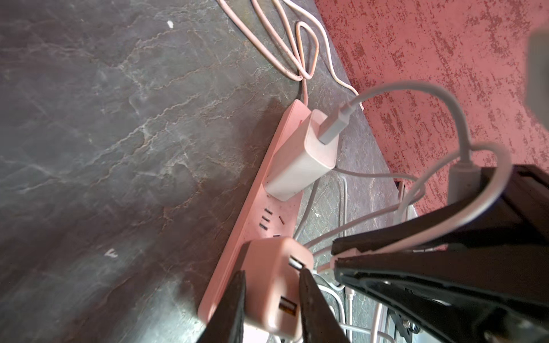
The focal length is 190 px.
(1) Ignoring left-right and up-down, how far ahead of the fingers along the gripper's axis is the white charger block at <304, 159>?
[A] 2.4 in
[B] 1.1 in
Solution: A
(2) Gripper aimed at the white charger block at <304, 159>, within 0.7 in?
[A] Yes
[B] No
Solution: B
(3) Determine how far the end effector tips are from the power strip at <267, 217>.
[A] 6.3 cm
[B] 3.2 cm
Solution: A
